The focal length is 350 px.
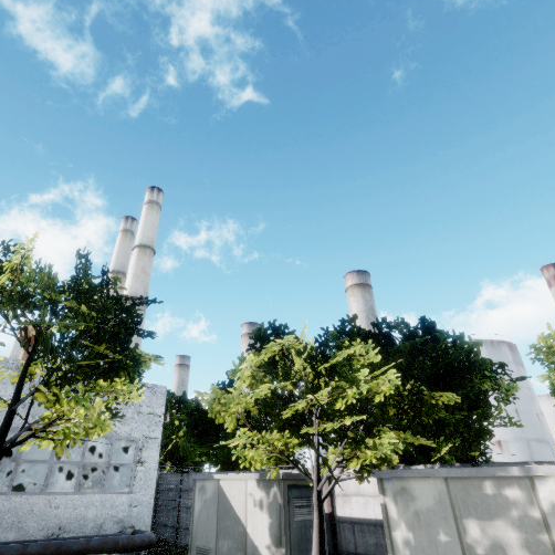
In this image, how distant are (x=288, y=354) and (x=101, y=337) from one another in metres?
5.79

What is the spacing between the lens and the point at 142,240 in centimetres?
3624

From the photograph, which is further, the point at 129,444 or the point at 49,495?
the point at 129,444

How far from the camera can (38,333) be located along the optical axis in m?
10.1

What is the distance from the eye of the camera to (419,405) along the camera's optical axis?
10108 millimetres

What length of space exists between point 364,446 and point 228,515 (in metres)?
6.80

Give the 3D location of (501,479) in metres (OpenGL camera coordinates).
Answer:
(4.75, -4.36, -8.12)

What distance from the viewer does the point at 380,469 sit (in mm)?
9723

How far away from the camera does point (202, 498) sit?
1452cm

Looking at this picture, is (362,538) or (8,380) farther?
(8,380)

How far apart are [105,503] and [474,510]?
15327 millimetres

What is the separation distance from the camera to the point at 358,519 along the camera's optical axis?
13.7 m

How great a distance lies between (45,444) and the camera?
10.9 m

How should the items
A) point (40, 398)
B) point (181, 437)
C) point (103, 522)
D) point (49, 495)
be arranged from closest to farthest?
point (40, 398), point (49, 495), point (103, 522), point (181, 437)

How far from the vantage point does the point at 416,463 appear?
1455 cm

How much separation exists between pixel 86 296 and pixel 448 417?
12907mm

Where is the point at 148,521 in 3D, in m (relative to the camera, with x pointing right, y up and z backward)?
(-6.33, -11.87, -16.79)

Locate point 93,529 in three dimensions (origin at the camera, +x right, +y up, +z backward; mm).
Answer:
(-8194, -11146, -15065)

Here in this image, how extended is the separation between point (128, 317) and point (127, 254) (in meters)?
33.9

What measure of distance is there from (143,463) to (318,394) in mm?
13089

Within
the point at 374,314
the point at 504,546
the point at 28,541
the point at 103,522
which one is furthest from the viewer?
the point at 374,314

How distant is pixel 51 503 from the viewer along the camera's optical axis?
46.9ft

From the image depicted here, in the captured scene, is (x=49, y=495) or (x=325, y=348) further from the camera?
(x=49, y=495)
